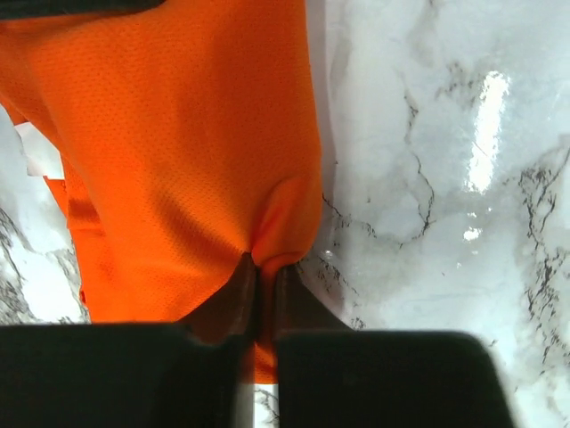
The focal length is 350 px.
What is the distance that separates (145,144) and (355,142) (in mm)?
74

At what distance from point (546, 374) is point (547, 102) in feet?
0.395

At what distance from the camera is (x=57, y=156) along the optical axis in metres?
0.154

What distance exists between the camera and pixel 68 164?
5.96 inches

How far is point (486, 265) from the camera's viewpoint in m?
0.139

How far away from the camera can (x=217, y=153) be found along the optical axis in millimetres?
117

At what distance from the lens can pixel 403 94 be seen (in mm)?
118

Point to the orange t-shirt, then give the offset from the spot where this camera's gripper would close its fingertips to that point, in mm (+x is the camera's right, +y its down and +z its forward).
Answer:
[179,134], offset (-29, -46, -36)

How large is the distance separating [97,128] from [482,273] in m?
0.153

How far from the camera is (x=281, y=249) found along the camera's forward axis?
0.126m

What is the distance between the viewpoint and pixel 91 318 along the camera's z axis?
0.184 meters

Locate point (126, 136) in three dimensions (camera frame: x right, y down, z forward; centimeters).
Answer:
(-5.3, -2.7, 11.4)

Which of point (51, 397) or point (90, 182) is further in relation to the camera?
point (90, 182)

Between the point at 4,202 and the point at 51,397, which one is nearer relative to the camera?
the point at 51,397

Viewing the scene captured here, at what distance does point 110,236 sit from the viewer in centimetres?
13.8

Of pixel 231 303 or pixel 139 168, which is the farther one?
pixel 139 168

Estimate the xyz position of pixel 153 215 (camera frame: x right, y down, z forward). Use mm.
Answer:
(-48, -1, 124)

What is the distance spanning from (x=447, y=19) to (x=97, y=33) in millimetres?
107
